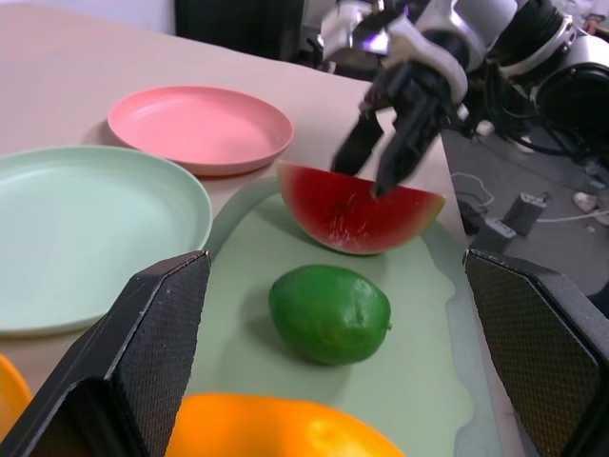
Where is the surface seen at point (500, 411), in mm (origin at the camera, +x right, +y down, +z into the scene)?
(100, 92, 187)

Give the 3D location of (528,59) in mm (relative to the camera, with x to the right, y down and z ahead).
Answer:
(186, -142, 303)

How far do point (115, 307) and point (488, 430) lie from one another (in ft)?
0.609

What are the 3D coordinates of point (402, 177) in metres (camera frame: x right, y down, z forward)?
(0.069, -0.038, 0.260)

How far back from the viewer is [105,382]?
55 millimetres

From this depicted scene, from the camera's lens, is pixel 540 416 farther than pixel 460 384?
No

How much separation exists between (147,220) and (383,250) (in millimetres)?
171

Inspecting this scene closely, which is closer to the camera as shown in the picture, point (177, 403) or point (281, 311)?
point (177, 403)

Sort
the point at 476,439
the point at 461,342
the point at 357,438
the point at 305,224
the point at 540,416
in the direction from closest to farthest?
the point at 540,416, the point at 357,438, the point at 476,439, the point at 461,342, the point at 305,224

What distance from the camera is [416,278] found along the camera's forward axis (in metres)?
0.256

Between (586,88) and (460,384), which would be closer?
(460,384)

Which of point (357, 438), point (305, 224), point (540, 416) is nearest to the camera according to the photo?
point (540, 416)

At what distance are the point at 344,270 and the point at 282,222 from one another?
105 mm

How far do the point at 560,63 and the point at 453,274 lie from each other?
19.9cm

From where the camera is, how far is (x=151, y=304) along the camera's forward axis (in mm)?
66

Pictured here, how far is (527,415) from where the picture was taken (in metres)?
0.073

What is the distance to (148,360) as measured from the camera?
0.213 ft

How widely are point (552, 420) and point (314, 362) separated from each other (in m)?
0.139

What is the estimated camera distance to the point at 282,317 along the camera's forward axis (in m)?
0.185

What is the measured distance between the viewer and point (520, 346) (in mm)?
75

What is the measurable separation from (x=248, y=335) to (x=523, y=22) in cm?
30.7

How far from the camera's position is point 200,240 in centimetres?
23.7

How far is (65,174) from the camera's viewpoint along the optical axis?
0.951 ft
